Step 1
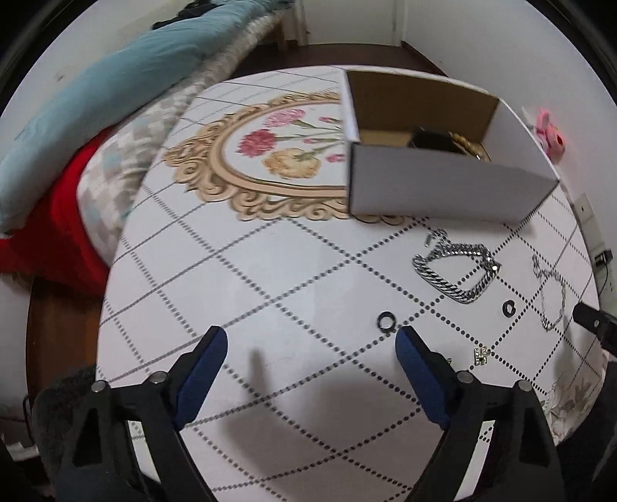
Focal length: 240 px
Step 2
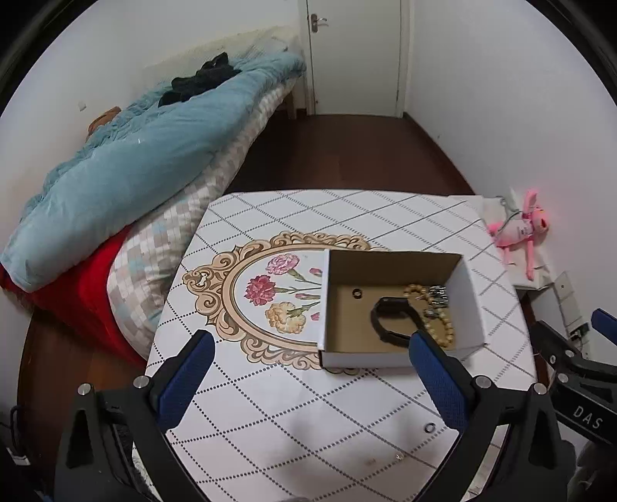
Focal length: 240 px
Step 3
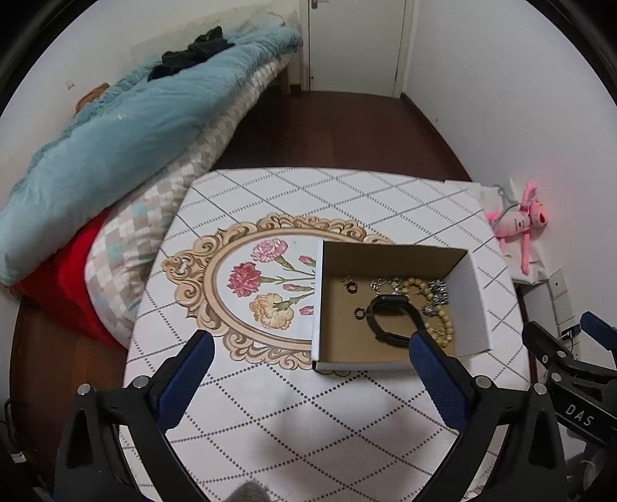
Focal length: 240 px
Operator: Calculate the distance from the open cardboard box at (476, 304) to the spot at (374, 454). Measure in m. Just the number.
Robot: 0.192
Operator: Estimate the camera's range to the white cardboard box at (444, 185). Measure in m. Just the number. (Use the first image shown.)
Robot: 0.133
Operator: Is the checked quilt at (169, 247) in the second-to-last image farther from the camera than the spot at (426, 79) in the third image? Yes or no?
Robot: no
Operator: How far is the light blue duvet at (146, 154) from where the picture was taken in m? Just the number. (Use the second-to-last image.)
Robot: 0.351
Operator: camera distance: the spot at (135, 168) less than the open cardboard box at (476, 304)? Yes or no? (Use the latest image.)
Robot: no
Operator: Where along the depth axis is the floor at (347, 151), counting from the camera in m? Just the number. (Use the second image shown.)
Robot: 1.435
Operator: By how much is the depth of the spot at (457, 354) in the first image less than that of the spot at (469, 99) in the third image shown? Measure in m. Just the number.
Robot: 0.688
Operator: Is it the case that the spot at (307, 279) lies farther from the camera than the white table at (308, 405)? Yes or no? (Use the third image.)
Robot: yes
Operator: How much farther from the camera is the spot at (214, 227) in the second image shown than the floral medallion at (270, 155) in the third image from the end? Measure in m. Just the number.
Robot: 0.190
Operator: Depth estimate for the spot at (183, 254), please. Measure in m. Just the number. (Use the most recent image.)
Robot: 0.310
